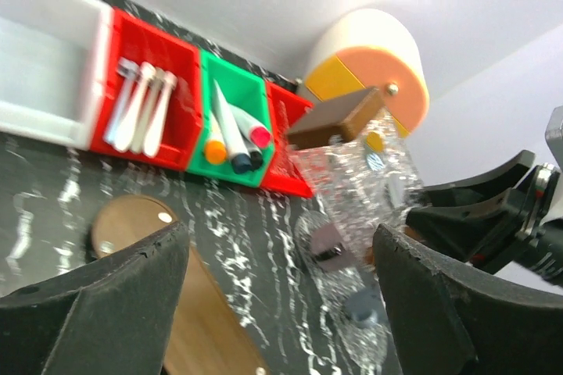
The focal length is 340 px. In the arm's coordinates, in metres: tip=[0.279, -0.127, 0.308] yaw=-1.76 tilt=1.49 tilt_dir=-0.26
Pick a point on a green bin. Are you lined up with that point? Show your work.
Green bin: pixel (262, 90)
Where the gripper would land if it went straight down: (94, 330)
Offset right in the image: about 0.126 m
Offset up in the image: about 0.377 m
Image right, in the arm's axes = (cos(yaw), sin(yaw)) = (cos(-1.76), sin(-1.76)) = (-0.188, -0.982)
Image up, in the arm's axes = (-sin(yaw), cos(yaw)) = (0.982, -0.188)
Move = offset right * image right + offset up * image up = 0.126 * (-0.188, -0.982) + 0.377 * (0.982, -0.188) = (0.347, -0.195) m
Target = tip + move = (0.279, -0.127) + (0.347, -0.195) = (0.626, -0.322) m
Length of the move = sqrt(0.347^2 + (-0.195)^2) = 0.398 m
Lined up (within 0.02 m)? 0.398 >= 0.02, so no
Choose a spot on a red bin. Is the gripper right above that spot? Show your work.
Red bin: pixel (147, 155)
Where the gripper would land if it went straight down: (94, 330)
Offset right in the image: about -0.010 m, after correcting for the viewing angle (in raw pixels, the point is right of the landing spot)
Offset up in the image: about 0.184 m
Image right, in the arm's axes = (cos(yaw), sin(yaw)) = (cos(-1.76), sin(-1.76)) = (-0.188, -0.982)
Image up, in the arm's axes = (-sin(yaw), cos(yaw)) = (0.982, -0.188)
Move = offset right * image right + offset up * image up = -0.010 * (-0.188, -0.982) + 0.184 * (0.982, -0.188) = (0.183, -0.025) m
Target = tip + move = (0.279, -0.127) + (0.183, -0.025) = (0.462, -0.152) m
Length of the move = sqrt(0.183^2 + (-0.025)^2) = 0.185 m
Lined up (within 0.02 m)? 0.185 >= 0.02, so no
